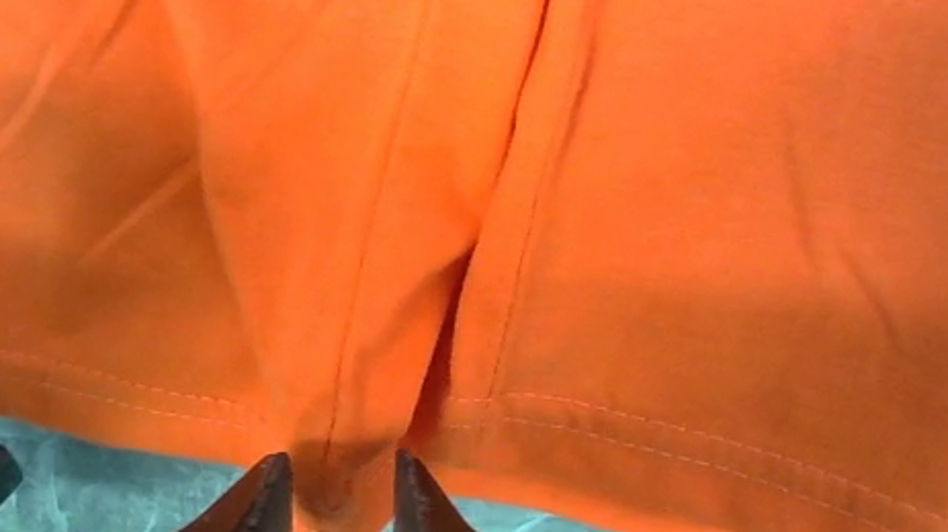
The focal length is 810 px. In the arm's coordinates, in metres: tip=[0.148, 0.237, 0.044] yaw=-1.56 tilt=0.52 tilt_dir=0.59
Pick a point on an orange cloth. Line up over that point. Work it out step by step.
Orange cloth: pixel (594, 199)
Going straight down, the gripper lands at: (356, 453)
Gap right in the picture ≈ 0.039 m
Gap up in the picture ≈ 0.049 m
Picture right, in the arm's axes = (cos(yaw), sin(yaw)) = (cos(-1.56), sin(-1.56)) = (0.011, -1.000)
Picture up, in the arm's axes = (-sin(yaw), cos(yaw)) = (1.000, 0.011)
Move = gap right × picture right + gap up × picture up = 0.039 × (0.011, -1.000) + 0.049 × (1.000, 0.011) = (0.049, -0.038) m
New position = tip + move = (0.148, 0.237) + (0.049, -0.038) = (0.197, 0.199) m
Length of the move = √(0.049² + (-0.038)²) = 0.062 m
Lined up already (within 0.02 m)? 0.062 ≥ 0.02, so no
